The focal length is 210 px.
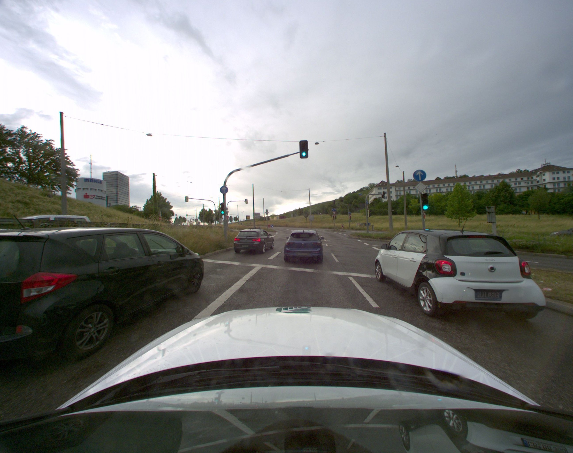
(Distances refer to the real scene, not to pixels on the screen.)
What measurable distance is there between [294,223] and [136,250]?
242 feet

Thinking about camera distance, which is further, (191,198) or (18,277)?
(191,198)

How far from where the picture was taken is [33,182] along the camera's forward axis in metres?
32.4

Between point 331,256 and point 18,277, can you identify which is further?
point 331,256

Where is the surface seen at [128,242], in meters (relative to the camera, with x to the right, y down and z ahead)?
(-2.65, 0.28, 3.51)

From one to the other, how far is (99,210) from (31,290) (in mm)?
39064

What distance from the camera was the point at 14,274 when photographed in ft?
6.96

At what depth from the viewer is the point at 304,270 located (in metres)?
8.21

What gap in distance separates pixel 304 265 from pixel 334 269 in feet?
4.27

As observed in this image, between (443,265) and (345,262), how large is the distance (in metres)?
6.09

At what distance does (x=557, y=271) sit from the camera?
7205 millimetres

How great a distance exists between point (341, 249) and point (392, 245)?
944cm

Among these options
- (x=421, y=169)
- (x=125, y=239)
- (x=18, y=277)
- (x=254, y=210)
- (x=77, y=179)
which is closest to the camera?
(x=18, y=277)

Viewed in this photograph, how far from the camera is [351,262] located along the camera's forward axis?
31.7ft

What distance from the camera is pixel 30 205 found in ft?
73.3

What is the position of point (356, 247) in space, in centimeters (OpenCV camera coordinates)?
(492, 164, 1611)

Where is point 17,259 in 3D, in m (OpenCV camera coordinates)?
(-2.77, 0.34, 2.17)

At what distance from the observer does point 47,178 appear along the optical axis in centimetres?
2900

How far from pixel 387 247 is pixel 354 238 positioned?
18805 mm

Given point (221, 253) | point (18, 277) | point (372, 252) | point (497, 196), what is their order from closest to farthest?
point (18, 277) < point (221, 253) < point (372, 252) < point (497, 196)

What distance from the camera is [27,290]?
2.16 meters

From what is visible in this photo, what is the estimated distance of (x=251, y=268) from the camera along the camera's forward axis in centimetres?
805

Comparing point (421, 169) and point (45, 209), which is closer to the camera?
point (421, 169)
